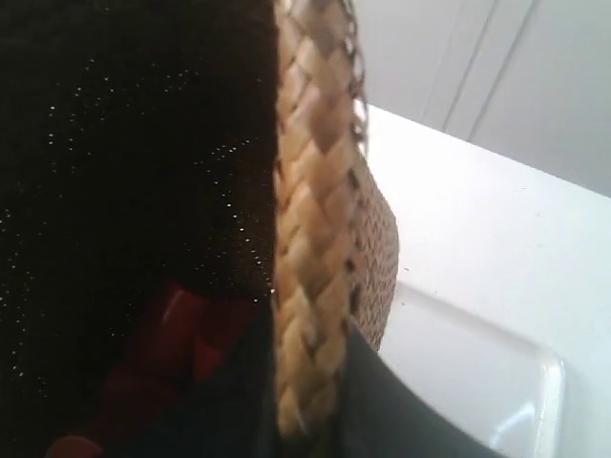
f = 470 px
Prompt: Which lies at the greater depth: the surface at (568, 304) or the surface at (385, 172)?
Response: surface at (385, 172)

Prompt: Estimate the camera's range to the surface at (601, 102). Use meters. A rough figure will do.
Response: 0.58

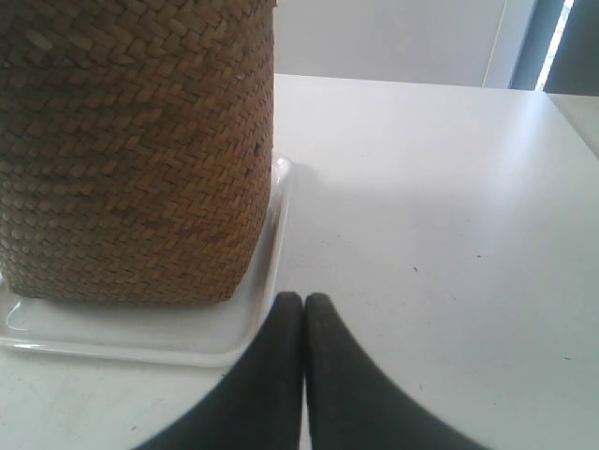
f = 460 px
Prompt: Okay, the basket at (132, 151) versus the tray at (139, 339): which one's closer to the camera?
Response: basket

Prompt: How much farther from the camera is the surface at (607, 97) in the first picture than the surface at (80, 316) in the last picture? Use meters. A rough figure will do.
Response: 0.24

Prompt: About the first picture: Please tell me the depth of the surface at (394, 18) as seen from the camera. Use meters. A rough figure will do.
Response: 0.63

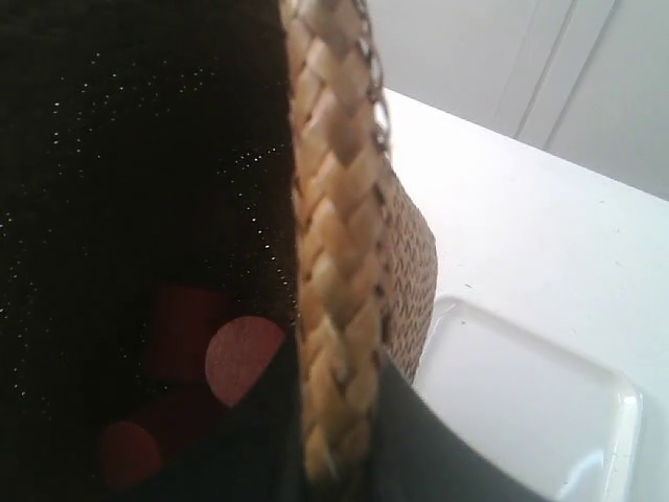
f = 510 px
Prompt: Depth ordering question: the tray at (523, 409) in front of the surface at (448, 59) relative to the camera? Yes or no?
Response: Yes.

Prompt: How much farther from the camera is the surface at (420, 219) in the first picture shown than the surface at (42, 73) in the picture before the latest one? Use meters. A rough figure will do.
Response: 0.39

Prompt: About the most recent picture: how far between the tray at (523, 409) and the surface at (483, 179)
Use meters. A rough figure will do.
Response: 0.29

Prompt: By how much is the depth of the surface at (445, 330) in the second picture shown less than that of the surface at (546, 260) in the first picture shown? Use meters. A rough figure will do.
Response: 0.23

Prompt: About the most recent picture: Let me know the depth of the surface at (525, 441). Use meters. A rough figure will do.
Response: 0.43

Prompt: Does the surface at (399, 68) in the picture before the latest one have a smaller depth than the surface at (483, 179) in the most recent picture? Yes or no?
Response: No.

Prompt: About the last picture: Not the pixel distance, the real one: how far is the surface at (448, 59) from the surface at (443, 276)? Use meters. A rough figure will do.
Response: 0.32

